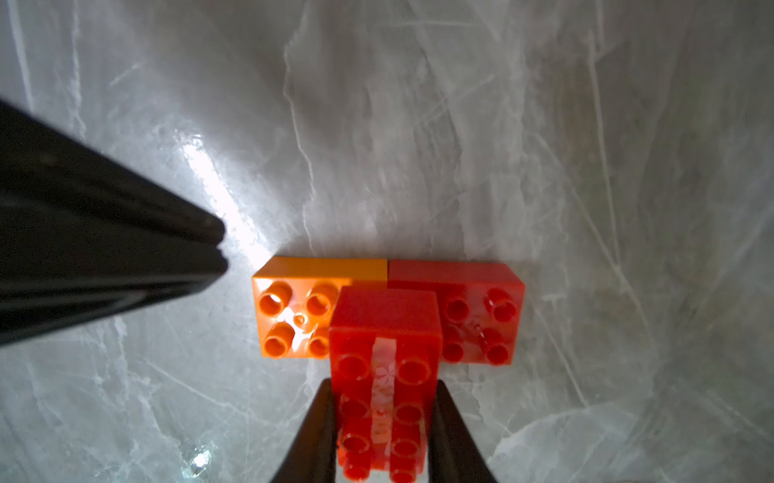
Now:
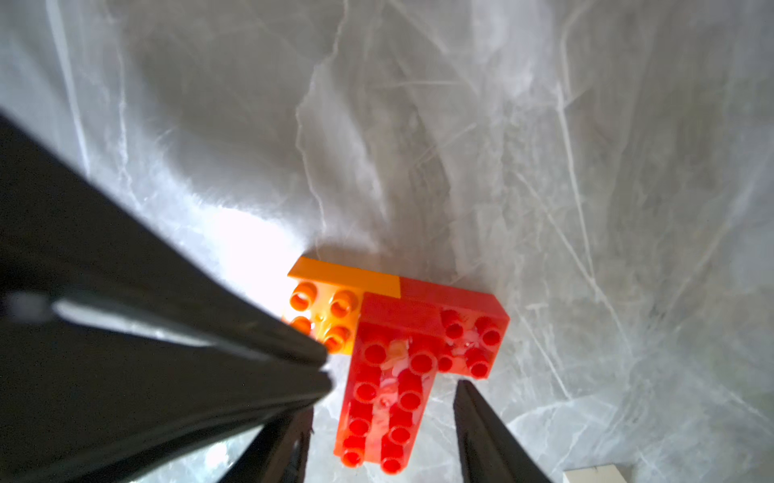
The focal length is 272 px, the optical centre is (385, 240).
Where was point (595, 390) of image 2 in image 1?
[614, 396]
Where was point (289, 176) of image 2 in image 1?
[274, 130]
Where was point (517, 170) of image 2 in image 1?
[539, 134]
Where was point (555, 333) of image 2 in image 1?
[573, 329]
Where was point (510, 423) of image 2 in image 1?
[517, 433]
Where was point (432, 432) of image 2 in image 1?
hidden
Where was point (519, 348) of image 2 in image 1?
[531, 346]
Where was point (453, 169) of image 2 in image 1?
[466, 130]
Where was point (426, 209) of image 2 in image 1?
[432, 177]
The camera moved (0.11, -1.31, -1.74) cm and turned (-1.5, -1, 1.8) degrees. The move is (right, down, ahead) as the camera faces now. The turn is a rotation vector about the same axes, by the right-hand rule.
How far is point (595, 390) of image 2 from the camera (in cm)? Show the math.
In image 1: (614, 396)
Lens distortion: small, but non-square pixels can throw off triangulation
Estimated depth: about 15.4 cm
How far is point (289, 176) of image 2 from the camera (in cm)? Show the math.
In image 1: (274, 130)
Lens distortion: small
Corrected for the turn = (274, 130) rotated by (1.5, 1, -1.8) degrees = (275, 126)
Disparity in y = 126 - 176 = -50 px
Pixels from centre = 126 - 240 = -114 px
Depth = (focal length * move down - pixels from centre * move ahead) / disparity = (272 * (-1.31) - (-114) * (-1.74)) / (-50) = (-356.32 - 198.36) / (-50) = -554.68 / (-50) = 11.1 cm
